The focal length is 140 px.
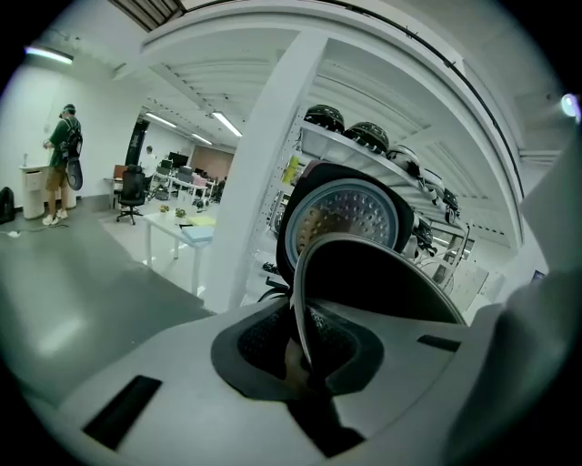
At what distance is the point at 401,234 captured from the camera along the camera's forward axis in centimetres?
23.9

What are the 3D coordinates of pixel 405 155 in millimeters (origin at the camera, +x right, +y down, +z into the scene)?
(820, -560, 739)

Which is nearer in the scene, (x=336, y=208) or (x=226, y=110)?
(x=336, y=208)

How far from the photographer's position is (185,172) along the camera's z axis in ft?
12.357

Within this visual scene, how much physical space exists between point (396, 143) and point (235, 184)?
100.34 inches

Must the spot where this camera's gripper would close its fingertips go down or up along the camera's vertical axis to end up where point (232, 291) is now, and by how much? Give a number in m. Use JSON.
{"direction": "down", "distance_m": 0.373}

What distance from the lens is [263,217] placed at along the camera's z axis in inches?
35.40

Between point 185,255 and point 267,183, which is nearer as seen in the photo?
point 267,183

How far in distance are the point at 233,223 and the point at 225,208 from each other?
3.81 inches

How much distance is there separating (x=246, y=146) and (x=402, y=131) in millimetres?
2202

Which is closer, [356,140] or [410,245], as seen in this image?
[356,140]

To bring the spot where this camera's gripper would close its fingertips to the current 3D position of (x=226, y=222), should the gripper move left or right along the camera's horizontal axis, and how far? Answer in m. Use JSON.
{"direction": "left", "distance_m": 0.391}

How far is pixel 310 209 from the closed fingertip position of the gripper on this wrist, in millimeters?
163

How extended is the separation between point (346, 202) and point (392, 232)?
0.398 feet

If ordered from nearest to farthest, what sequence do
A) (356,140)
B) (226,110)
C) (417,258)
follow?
(356,140)
(417,258)
(226,110)

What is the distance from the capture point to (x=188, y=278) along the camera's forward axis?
1.578 metres

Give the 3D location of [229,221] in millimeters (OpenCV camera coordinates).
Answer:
(-364, -70, 783)

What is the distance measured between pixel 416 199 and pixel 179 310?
246.8 centimetres

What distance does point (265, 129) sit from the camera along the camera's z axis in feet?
2.113

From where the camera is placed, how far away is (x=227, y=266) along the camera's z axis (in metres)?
0.861

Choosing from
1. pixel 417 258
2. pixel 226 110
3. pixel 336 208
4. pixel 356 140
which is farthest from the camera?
pixel 226 110

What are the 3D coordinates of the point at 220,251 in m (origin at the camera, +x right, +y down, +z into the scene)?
(-0.456, 0.120, 0.838)

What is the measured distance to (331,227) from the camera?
251 mm

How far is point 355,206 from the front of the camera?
0.774 ft

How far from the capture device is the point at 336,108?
157.4 cm

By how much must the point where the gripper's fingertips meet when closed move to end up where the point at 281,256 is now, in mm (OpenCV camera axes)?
(-25, -9, 152)

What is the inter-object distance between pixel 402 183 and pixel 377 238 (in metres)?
1.067
